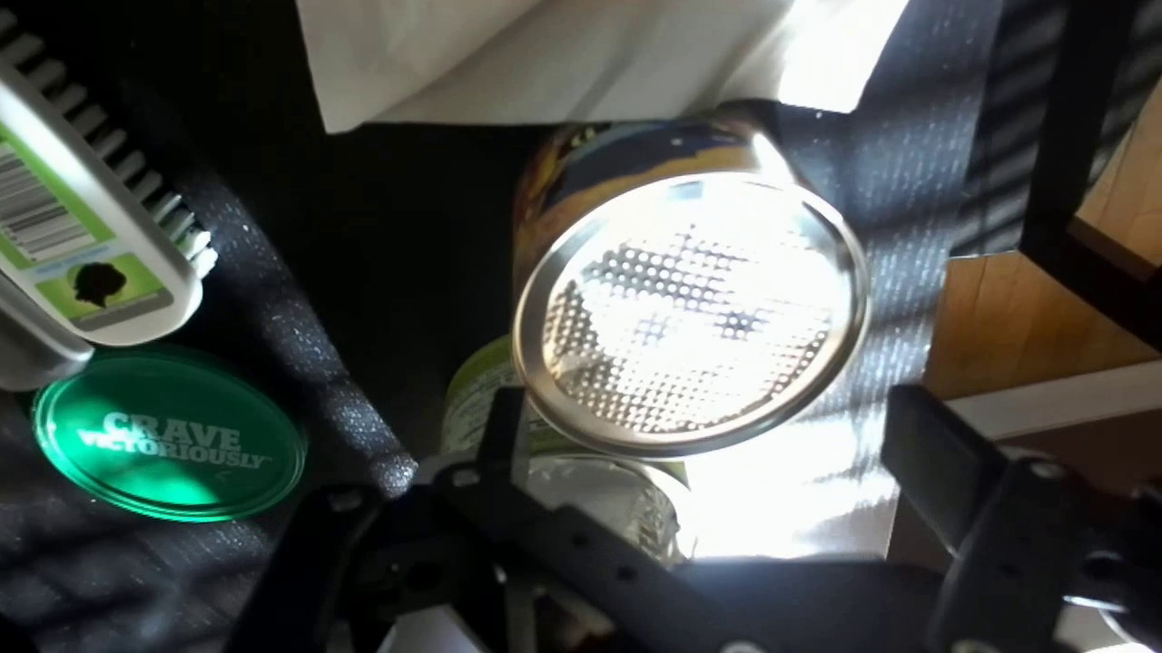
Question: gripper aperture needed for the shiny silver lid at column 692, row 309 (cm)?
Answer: The real width of the shiny silver lid at column 692, row 309 is roughly 8.3cm.

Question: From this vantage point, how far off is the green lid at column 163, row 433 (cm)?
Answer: The green lid at column 163, row 433 is at a depth of 24.0cm.

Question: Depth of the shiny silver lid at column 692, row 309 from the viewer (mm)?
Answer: The camera sees the shiny silver lid at column 692, row 309 at a depth of 155mm.

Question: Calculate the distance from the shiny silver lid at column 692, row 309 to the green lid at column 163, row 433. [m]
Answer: In the real scene, the shiny silver lid at column 692, row 309 and the green lid at column 163, row 433 are separated by 0.201m, point to point.

